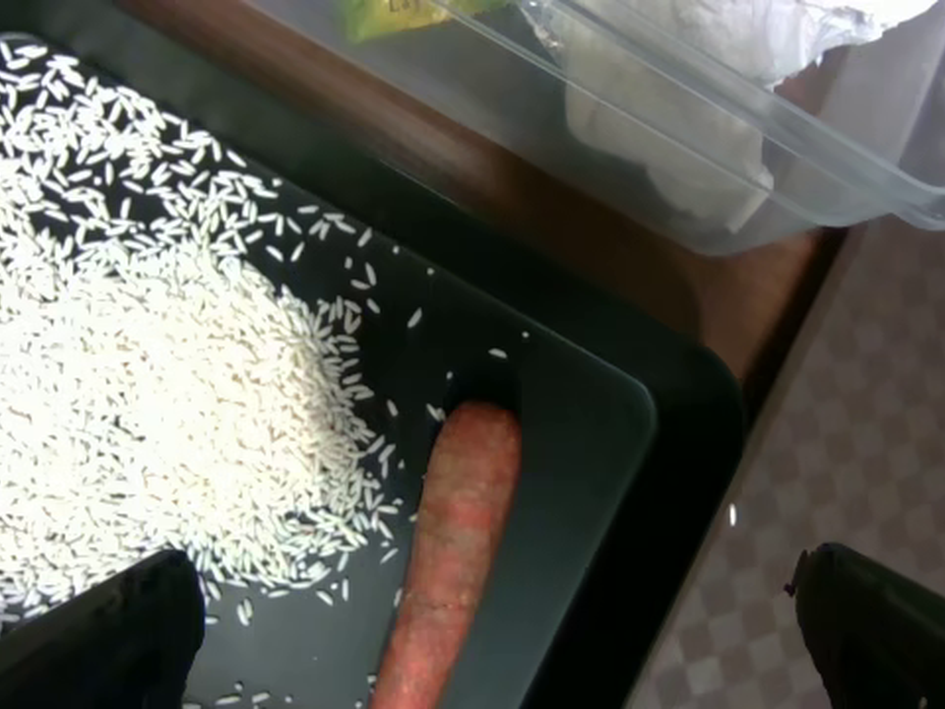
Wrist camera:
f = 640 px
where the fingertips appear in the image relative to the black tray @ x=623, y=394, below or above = below
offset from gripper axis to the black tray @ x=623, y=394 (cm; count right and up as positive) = [4.5, -3.8]
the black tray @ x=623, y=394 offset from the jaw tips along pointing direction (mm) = 124
